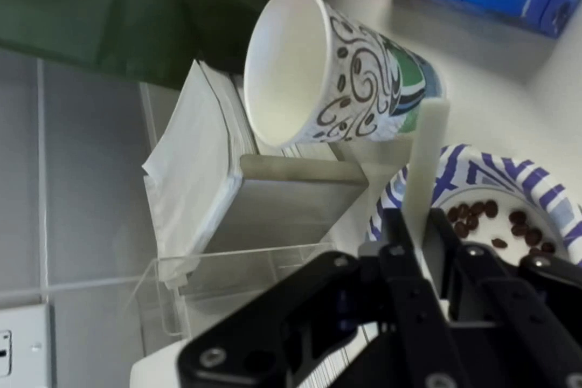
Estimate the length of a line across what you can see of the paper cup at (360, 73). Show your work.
Physical size ≈ 12.6 cm
Opposite edges: (244, 73), (435, 73)
Size in pixels = 435 - 244 = 191 px
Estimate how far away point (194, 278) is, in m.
0.345
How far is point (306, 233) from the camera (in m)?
0.358
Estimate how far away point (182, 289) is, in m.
0.362
